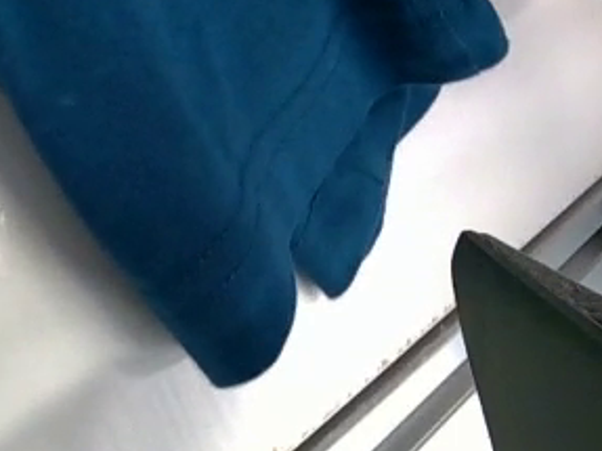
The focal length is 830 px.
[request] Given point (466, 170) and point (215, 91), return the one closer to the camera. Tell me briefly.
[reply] Closer: point (215, 91)
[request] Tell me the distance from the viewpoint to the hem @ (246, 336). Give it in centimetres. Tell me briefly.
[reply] About 16.1 cm from the camera.
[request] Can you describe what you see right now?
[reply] I see a dark blue piece of stitched cloth on a pale, smooth surface, with grey strips and a dark gripper finger at the lower right.
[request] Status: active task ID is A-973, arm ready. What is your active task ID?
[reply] My active task ID is A-973.
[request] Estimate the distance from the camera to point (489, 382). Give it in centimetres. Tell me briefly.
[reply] 13.7 cm from the camera.
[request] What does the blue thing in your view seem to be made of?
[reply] It seems to be made of soft fabric.
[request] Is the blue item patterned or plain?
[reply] It is plain, with a few lines of stitching along its edges.
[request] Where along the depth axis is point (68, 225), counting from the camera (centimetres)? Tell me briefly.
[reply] Roughly 16.7 cm.
